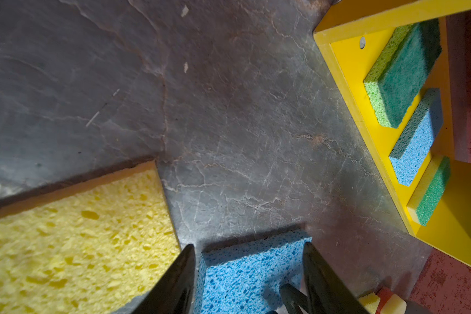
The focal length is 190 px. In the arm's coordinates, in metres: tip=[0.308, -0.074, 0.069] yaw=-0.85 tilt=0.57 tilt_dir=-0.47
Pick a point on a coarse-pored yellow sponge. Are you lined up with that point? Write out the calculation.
Coarse-pored yellow sponge: at (82, 246)
Where the gripper would land: (206, 198)
Error right in the image ≈ -0.072 m
Error up in the image ≈ 0.002 m
Image right, in the arm's axes = (cos(yaw), sin(yaw)) = (cos(-0.85), sin(-0.85)) = (0.660, -0.751)
Image up, in the arm's axes = (-sin(yaw), cos(yaw)) = (0.751, 0.660)
Move = error right × image right + error up × image up = -0.072 × (0.660, -0.751) + 0.002 × (0.751, 0.660) = (-0.046, 0.055) m
Goal = tip + move = (0.308, -0.074) + (-0.046, 0.055) = (0.262, -0.019) m
Length of the move = √((-0.046)² + 0.055²) = 0.072 m
Lined up (within 0.02 m)? 0.072 ≥ 0.02, so no
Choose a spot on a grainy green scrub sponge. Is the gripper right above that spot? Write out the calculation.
Grainy green scrub sponge: at (393, 82)
Where the gripper would land: (206, 198)
Error right in the image ≈ 0.188 m
Error up in the image ≈ 0.084 m
Image right, in the arm's axes = (cos(yaw), sin(yaw)) = (cos(-0.85), sin(-0.85)) = (0.660, -0.751)
Image up, in the arm's axes = (-sin(yaw), cos(yaw)) = (0.751, 0.660)
Move = error right × image right + error up × image up = 0.188 × (0.660, -0.751) + 0.084 × (0.751, 0.660) = (0.187, -0.086) m
Goal = tip + move = (0.308, -0.074) + (0.187, -0.086) = (0.495, -0.160) m
Length of the move = √(0.187² + (-0.086)²) = 0.206 m
Lined up (within 0.02 m)? 0.206 ≥ 0.02, so no
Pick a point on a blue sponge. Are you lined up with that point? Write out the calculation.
Blue sponge: at (413, 144)
Where the gripper would land: (206, 198)
Error right in the image ≈ 0.291 m
Error up in the image ≈ 0.009 m
Image right, in the arm's axes = (cos(yaw), sin(yaw)) = (cos(-0.85), sin(-0.85)) = (0.660, -0.751)
Image up, in the arm's axes = (-sin(yaw), cos(yaw)) = (0.751, 0.660)
Move = error right × image right + error up × image up = 0.291 × (0.660, -0.751) + 0.009 × (0.751, 0.660) = (0.199, -0.213) m
Goal = tip + move = (0.308, -0.074) + (0.199, -0.213) = (0.507, -0.287) m
Length of the move = √(0.199² + (-0.213)²) = 0.291 m
Lined up (within 0.02 m)? 0.291 ≥ 0.02, so no
